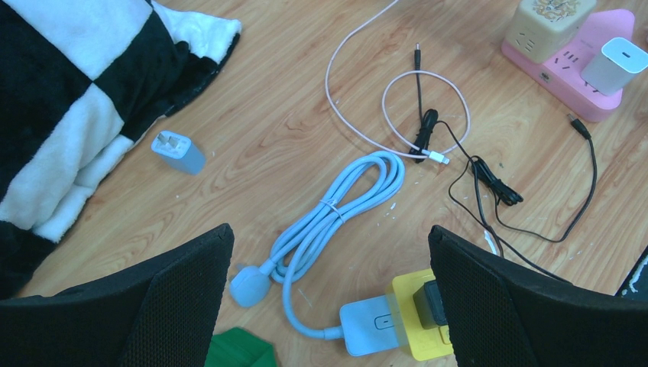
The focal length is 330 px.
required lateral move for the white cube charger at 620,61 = Right.
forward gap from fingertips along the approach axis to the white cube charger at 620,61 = 22.9 cm.
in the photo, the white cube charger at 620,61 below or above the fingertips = Above.
